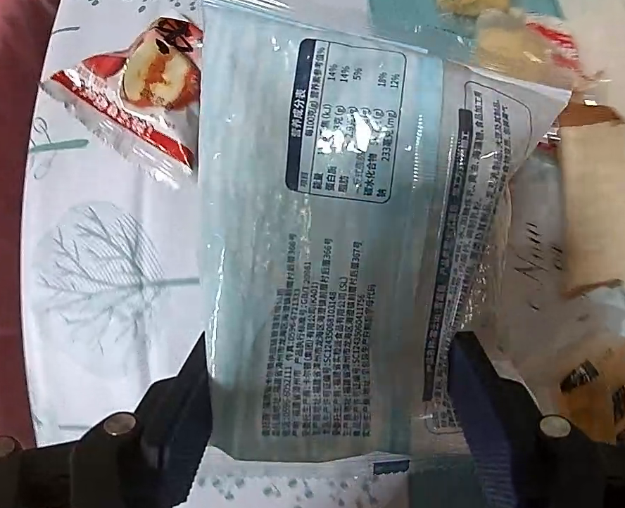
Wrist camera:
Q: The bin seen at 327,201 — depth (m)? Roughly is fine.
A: bin not found
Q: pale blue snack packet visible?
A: yes
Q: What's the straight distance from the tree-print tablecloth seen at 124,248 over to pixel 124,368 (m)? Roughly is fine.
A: 0.07
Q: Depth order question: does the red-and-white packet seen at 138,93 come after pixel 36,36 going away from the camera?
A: no
